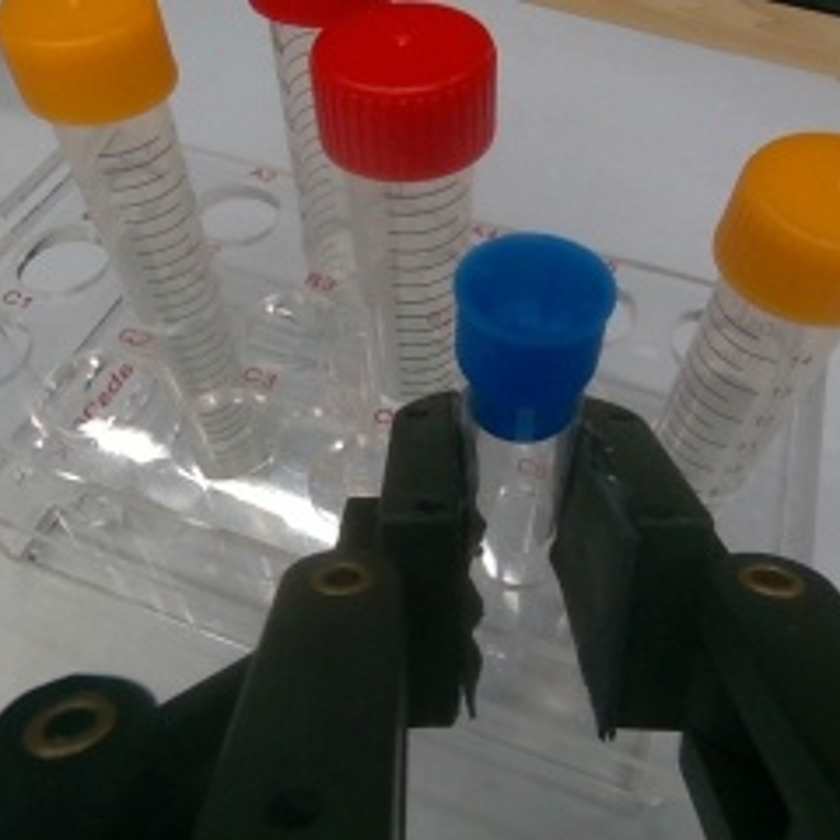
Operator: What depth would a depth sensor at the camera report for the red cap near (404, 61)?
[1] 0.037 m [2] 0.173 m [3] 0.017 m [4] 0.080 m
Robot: [4]
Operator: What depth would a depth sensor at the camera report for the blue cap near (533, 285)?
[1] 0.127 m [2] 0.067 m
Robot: [2]
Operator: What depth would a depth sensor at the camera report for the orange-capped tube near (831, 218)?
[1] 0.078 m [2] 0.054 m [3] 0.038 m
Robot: [1]
